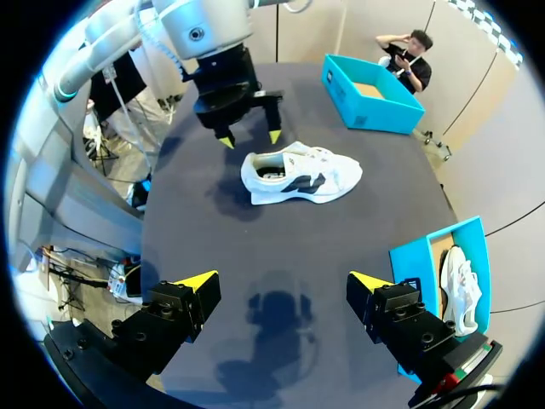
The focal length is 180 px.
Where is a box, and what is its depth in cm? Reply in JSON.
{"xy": [426, 255], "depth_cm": 25.5}
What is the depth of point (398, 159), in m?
0.498
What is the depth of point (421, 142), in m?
1.661
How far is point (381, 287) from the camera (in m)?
0.078
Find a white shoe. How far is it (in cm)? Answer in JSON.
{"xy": [298, 175], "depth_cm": 35.0}
